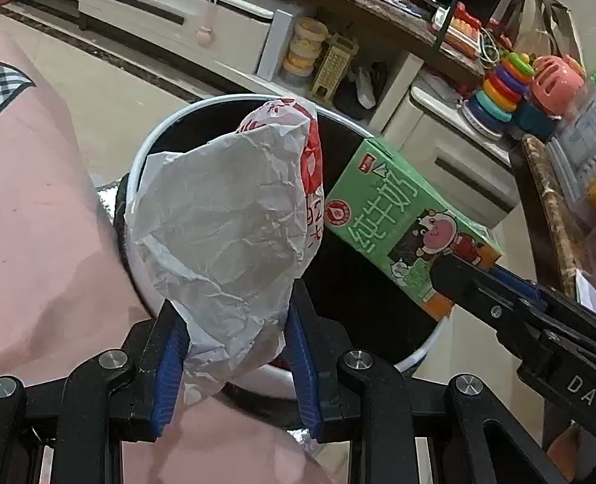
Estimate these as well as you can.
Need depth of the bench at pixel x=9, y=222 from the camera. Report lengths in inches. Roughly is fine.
6 in
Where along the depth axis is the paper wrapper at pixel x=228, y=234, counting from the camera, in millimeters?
84 mm
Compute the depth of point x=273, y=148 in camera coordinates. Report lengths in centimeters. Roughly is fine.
8 cm
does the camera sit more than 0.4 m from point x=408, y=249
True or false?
false
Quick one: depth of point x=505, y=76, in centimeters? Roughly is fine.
78 cm
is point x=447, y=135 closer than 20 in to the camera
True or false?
false
